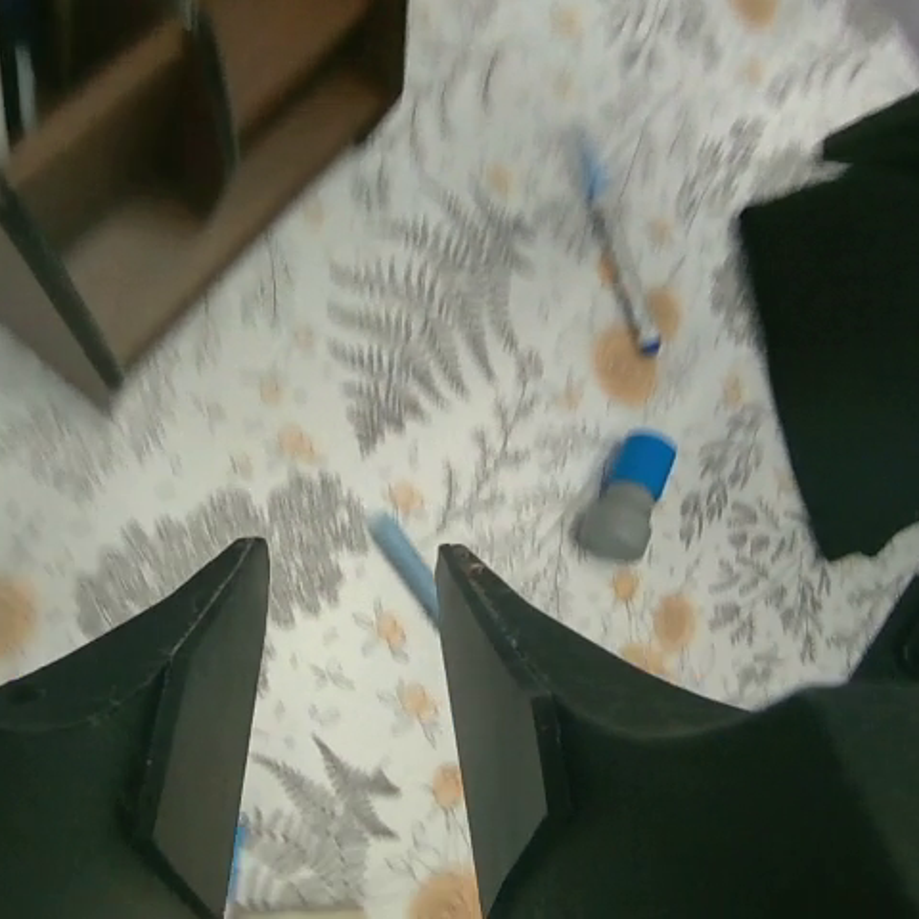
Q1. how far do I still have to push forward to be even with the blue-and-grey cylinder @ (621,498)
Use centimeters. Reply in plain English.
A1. 14.6 cm ahead.

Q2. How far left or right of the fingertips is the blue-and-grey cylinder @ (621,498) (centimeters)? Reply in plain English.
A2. Roughly 13.2 cm to the right for the blue-and-grey cylinder @ (621,498).

